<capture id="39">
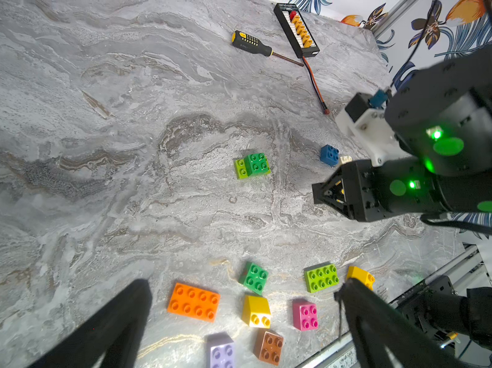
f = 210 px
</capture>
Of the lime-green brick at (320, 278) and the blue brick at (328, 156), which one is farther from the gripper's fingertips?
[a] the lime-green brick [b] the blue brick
b
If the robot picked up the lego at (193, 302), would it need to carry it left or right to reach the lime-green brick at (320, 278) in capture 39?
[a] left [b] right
b
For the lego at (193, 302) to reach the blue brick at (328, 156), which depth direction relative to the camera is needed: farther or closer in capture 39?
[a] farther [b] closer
a
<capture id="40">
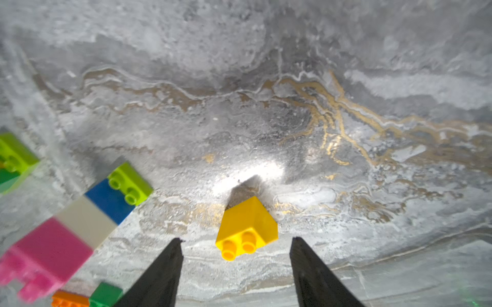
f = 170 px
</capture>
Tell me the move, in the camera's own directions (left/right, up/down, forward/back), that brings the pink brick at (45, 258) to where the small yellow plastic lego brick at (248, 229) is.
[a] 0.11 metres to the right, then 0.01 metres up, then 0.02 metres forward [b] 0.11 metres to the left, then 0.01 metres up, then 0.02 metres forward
a
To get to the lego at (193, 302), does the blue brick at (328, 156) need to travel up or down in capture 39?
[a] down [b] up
a
